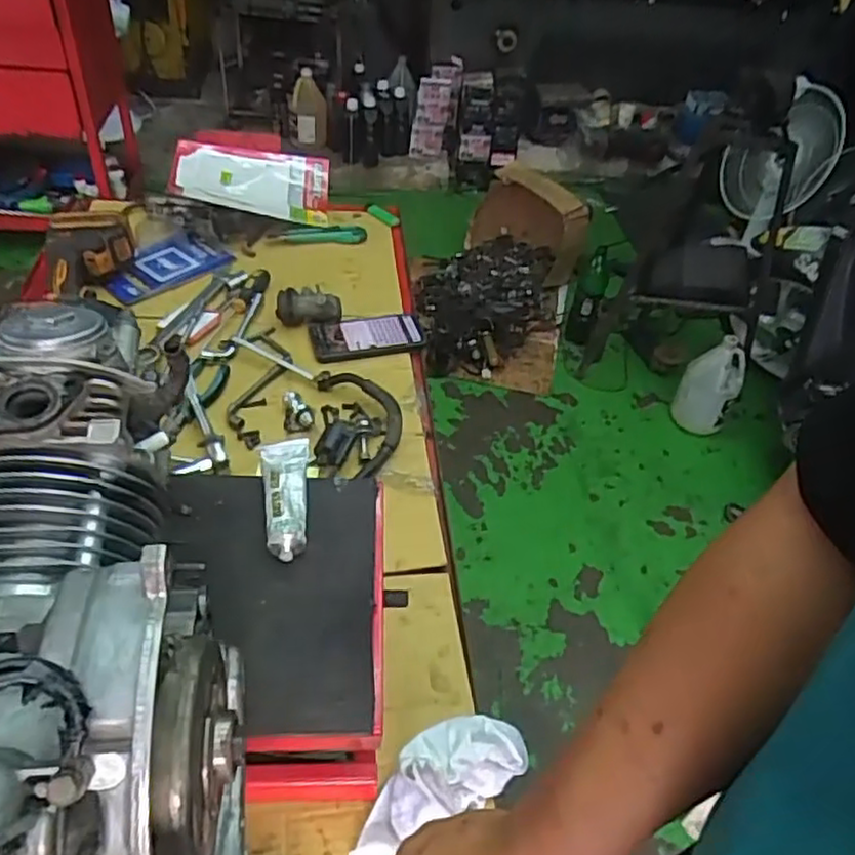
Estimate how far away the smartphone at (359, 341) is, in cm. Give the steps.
Edge pixels: (310, 344), (420, 328)
Real span across the view ≈ 16.3 cm
Apparent span = √((420 - 310)² + (344 - 328)²) = 111 px
Focal length ≈ 720 px
Depth = focal length × real span / apparent span = 720 × 16.3 / 111 = 105.7 cm
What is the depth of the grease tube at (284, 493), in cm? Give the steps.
Edge pixels: (283, 441), (291, 561)
Real span across the view ≈ 10.4 cm
Apparent span = √((291 - 283)² + (561 - 441)²) = 120 px
Depth = focal length × real span / apparent span = 720 × 10.4 / 120 = 62.4 cm
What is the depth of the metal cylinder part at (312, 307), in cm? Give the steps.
Edge pixels: (275, 309), (342, 309)
Real span across the view ≈ 10.2 cm
Apparent span = 342 - 275 = 67 px
Depth = focal length × real span / apparent span = 720 × 10.2 / 67 = 109.6 cm
